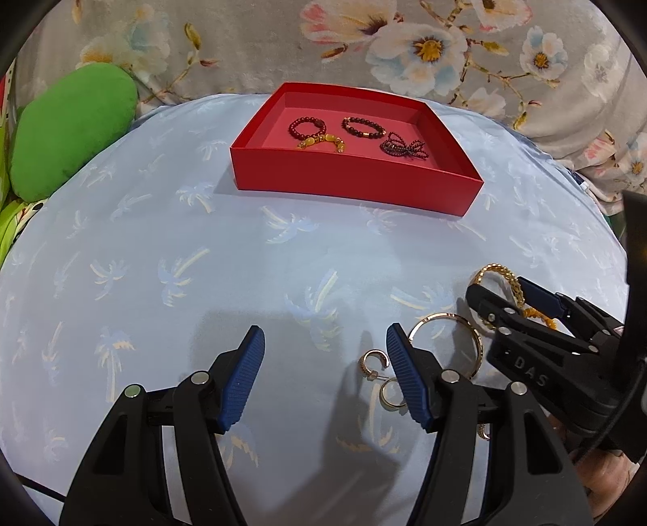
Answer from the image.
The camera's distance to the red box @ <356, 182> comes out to 215 millimetres.
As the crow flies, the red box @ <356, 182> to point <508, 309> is 162 millimetres.
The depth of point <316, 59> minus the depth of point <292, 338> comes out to 235 millimetres.
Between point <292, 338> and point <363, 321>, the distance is 47 millimetres.
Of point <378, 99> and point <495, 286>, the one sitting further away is point <378, 99>.
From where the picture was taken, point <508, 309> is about 120 millimetres away.
